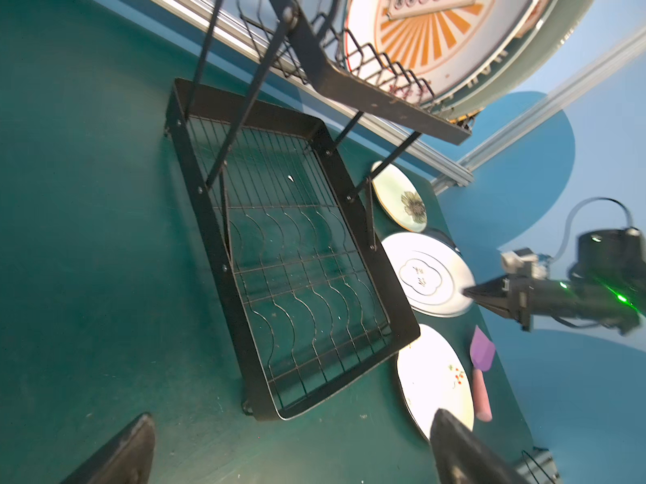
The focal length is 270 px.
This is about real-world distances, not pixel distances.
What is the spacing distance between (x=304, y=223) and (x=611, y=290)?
445 millimetres

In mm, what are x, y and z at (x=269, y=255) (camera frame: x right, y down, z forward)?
(-80, 21, 387)

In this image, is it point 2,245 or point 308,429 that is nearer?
point 2,245

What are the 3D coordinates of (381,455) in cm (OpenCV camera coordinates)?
(7.9, 27.3, 36.1)

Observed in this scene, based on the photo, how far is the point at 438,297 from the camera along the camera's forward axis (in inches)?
21.07

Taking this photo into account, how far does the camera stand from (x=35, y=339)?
7.77 inches

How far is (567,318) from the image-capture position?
1.455 feet

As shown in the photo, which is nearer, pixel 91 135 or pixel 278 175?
pixel 91 135

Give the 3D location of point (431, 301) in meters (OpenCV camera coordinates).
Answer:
(0.197, 0.107, 0.520)

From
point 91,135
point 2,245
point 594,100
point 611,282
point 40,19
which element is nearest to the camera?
point 2,245

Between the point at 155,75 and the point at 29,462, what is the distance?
0.457m

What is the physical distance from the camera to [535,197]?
0.793m

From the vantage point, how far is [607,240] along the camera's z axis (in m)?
0.438

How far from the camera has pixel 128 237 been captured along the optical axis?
279 mm

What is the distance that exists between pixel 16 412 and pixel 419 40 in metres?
0.470

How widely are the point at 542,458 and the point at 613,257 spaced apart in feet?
1.499

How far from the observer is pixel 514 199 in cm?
82.8

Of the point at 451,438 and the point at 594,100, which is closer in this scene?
the point at 451,438

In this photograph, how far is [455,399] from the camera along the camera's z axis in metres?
0.500

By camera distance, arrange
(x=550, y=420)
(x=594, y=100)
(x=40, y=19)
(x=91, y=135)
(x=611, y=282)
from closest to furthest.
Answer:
1. (x=91, y=135)
2. (x=40, y=19)
3. (x=611, y=282)
4. (x=550, y=420)
5. (x=594, y=100)

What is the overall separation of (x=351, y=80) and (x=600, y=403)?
31.72 inches

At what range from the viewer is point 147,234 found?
29.4cm

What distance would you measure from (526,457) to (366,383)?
460 millimetres
